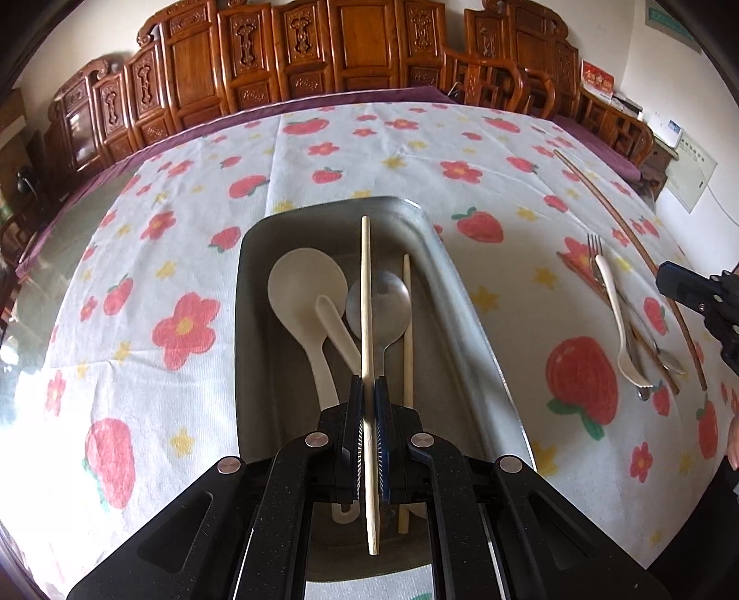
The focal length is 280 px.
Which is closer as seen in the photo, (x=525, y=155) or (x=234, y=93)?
(x=525, y=155)

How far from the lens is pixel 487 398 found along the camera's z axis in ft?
0.439

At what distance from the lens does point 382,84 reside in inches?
34.41

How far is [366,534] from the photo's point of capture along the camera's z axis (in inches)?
4.79

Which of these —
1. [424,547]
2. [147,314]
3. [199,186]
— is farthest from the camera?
[199,186]

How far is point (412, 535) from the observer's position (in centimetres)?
12.1

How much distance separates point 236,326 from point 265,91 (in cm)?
117.6

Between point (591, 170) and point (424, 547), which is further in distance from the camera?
point (591, 170)

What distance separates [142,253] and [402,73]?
1.159m

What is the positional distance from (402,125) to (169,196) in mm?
378

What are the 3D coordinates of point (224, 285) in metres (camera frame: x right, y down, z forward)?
(-0.121, -0.024, 0.216)

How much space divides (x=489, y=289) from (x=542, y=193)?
7.97 inches

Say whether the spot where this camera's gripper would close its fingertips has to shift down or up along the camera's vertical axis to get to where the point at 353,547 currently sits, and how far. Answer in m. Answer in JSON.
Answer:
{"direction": "down", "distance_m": 0.094}

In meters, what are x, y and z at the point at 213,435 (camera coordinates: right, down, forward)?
(-0.100, 0.078, 0.152)

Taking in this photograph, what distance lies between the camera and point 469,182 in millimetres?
293

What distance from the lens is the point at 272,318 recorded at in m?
0.188

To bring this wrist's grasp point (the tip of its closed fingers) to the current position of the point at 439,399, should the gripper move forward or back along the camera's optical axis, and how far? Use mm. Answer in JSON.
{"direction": "forward", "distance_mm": 35}

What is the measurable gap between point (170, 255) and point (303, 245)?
0.167 metres

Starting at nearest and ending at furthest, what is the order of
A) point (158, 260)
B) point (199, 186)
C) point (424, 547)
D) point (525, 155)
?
1. point (424, 547)
2. point (158, 260)
3. point (199, 186)
4. point (525, 155)

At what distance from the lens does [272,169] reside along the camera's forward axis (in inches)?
12.41

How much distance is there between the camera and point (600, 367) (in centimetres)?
17.0

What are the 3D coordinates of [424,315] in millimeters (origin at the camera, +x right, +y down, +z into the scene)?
(39, 1, 196)

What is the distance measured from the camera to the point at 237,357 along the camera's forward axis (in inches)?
4.91

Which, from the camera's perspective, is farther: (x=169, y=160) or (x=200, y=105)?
(x=200, y=105)

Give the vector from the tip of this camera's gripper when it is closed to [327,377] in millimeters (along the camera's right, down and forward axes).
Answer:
(-23, 1, 26)

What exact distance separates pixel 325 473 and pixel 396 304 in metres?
0.129

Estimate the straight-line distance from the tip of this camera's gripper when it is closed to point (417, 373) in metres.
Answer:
0.054
